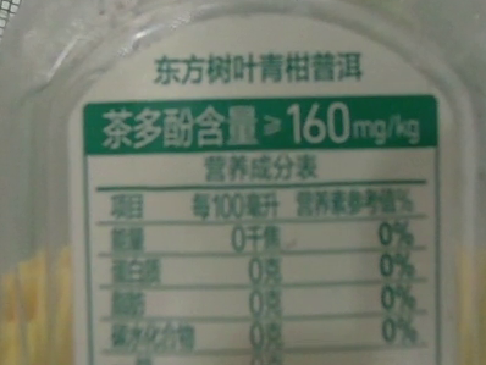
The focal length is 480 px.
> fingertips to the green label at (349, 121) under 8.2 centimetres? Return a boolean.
true
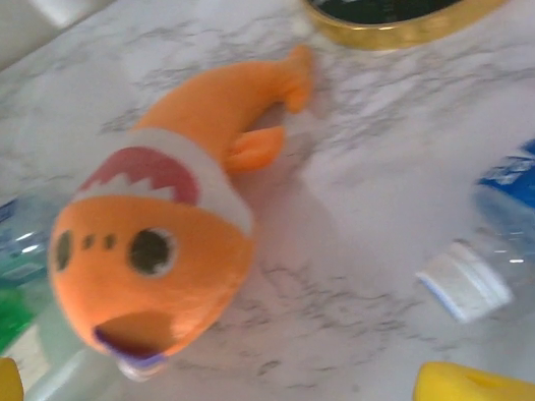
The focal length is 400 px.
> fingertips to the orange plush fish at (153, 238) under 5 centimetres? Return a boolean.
false
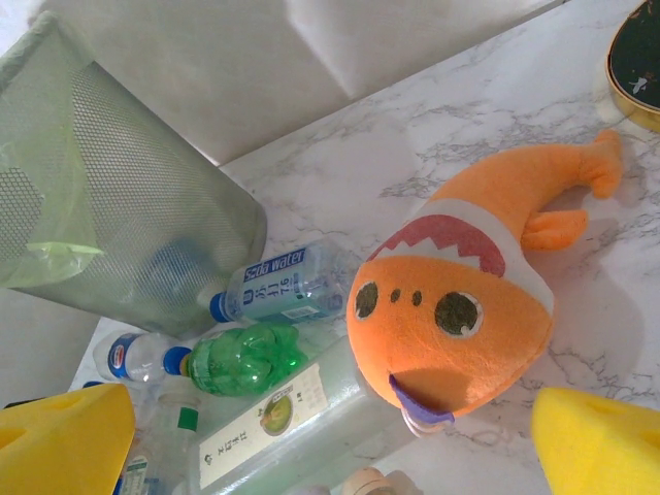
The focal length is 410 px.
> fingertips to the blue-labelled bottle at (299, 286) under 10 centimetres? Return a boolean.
false
